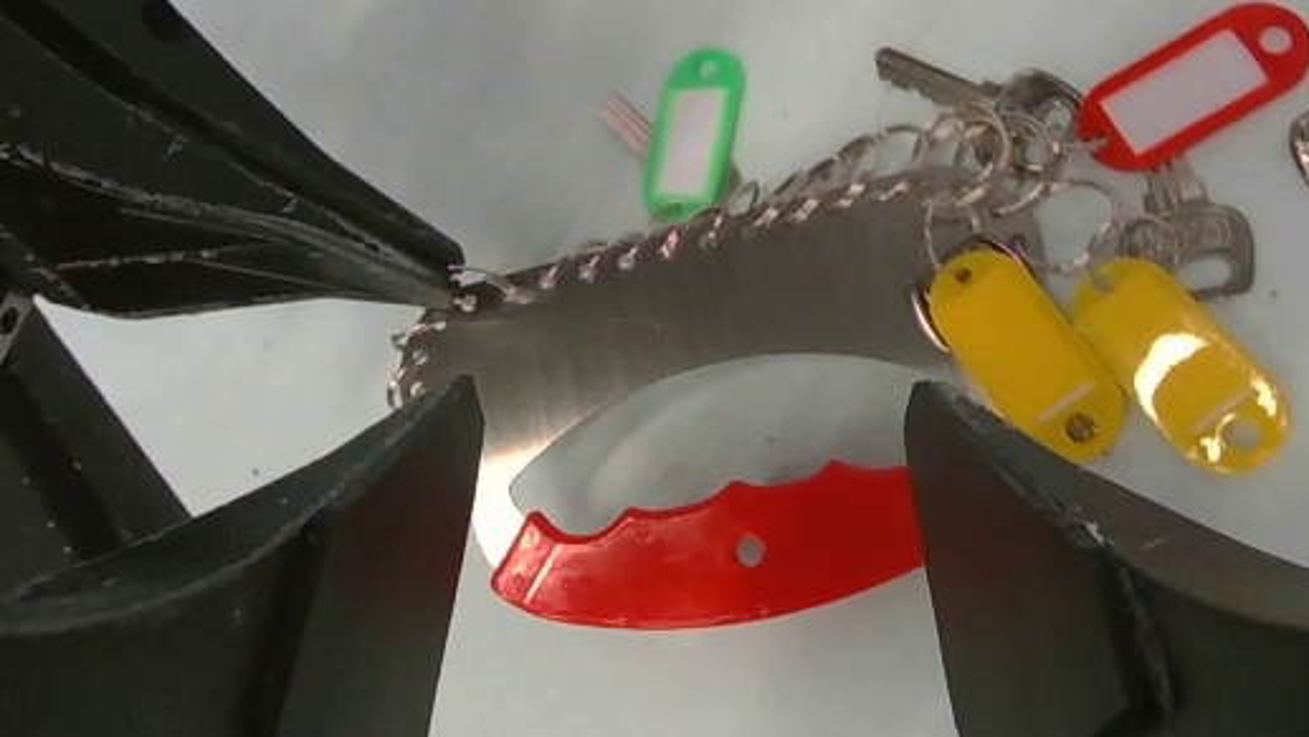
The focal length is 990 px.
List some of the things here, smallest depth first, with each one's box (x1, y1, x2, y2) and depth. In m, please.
1. yellow key tag: [1071, 258, 1289, 474]; 0.190 m
2. silver key: [1119, 157, 1256, 301]; 0.203 m
3. yellow key tag: [927, 248, 1127, 461]; 0.207 m
4. silver key: [876, 48, 1081, 134]; 0.223 m
5. metal key ring: [929, 106, 1013, 210]; 0.224 m
6. metal key ring: [833, 134, 884, 185]; 0.240 m
7. green key tag: [643, 48, 744, 223]; 0.259 m
8. silver key: [600, 94, 742, 195]; 0.271 m

